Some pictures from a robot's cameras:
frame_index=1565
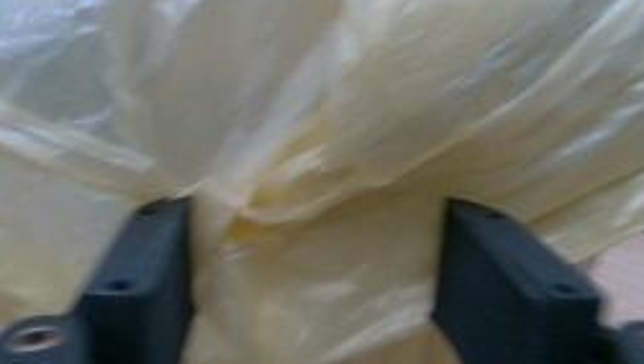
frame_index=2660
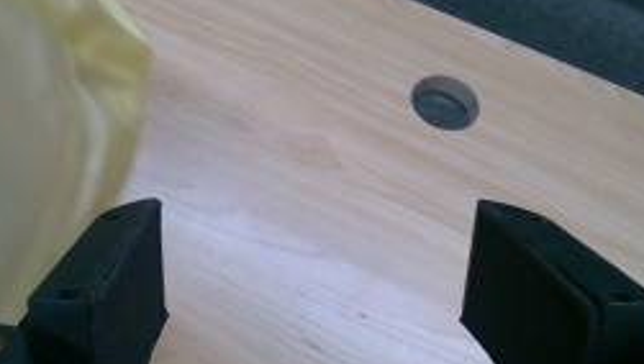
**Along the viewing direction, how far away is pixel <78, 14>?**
Roughly 17.5 centimetres

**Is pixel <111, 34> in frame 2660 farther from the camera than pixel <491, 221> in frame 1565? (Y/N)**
Y

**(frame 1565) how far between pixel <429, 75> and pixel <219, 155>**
Roughly 3.8 centimetres

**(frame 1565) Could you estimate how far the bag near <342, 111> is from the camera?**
Roughly 9.1 centimetres

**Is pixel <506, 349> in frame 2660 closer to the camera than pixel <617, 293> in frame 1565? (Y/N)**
Y

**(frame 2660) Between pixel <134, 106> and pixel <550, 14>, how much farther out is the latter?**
Roughly 124.2 centimetres

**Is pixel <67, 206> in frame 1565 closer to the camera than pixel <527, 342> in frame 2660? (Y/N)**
N

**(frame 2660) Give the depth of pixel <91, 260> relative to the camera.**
Roughly 7.5 centimetres

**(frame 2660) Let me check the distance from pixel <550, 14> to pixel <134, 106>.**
Roughly 144.4 centimetres

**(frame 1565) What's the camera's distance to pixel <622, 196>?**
Roughly 10.7 centimetres

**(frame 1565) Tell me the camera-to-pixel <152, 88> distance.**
Roughly 9.7 centimetres

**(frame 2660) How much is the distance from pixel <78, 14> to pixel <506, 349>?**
Roughly 15.9 centimetres

